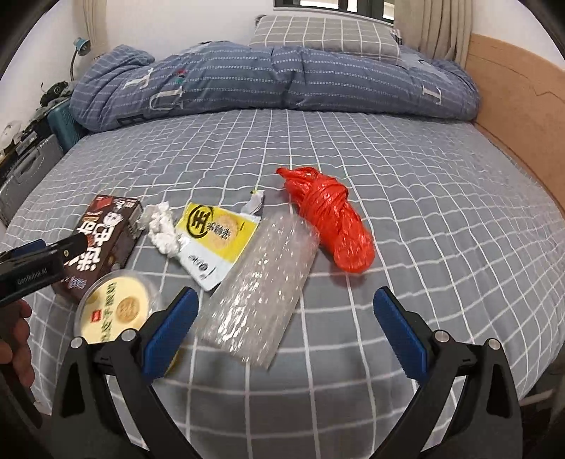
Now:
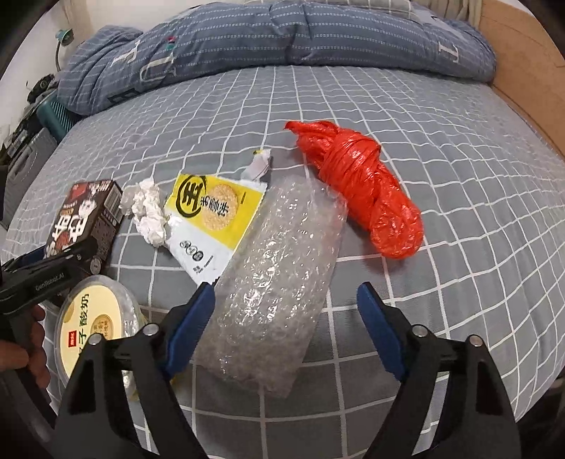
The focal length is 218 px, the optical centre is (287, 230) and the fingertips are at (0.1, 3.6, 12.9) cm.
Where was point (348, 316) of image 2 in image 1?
[316, 316]
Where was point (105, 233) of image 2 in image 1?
[127, 243]
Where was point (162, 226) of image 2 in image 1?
[175, 242]
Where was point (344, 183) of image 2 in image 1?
[316, 218]
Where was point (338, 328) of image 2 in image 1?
[308, 325]
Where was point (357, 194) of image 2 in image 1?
[326, 226]
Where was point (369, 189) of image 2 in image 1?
[335, 222]
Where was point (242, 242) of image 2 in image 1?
[239, 258]
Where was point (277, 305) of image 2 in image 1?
[260, 305]
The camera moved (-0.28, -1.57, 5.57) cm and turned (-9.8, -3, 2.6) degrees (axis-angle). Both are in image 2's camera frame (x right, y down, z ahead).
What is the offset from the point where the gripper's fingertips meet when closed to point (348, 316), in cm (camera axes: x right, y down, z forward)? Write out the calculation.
In image 1: (316, 316)
Lens distortion: small
Without the rotation = (316, 316) rotated by (9.8, 3, -2.6) degrees = (329, 274)
Parallax in y = 274 − 316 = -42 px
Pixels from centre = 274 − 230 = 44 px
Depth = (focal length × move down − pixels from centre × move ahead) ÷ parallax = (218 × (-1.57) − 44 × 5.57) ÷ (-42) = (-342.26 − 245.08) ÷ (-42) = -587.34 ÷ (-42) = 14.0 cm
Right of the camera ≈ 4.2 cm
Down from the camera ≈ 6.0 cm
Offset = (right, down, depth) − fingertips = (4.2, 6.0, 14.0) − (0.1, 3.6, 12.9) = (4.1, 2.4, 1.1) cm
Would closing now pinch that exact spot? no
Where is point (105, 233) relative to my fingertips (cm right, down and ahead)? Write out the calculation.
In image 1: (127, 243)
Lens distortion: too large to triangulate
Depth by eye ≈ 16.4 cm
Right of the camera ≈ -18.5 cm
Down from the camera ≈ 0.3 cm
Offset = (right, down, depth) − fingertips = (-18.5, 0.3, 16.4) − (0.1, 3.6, 12.9) = (-18.6, -3.3, 3.5) cm
Would closing now pinch that exact spot? no
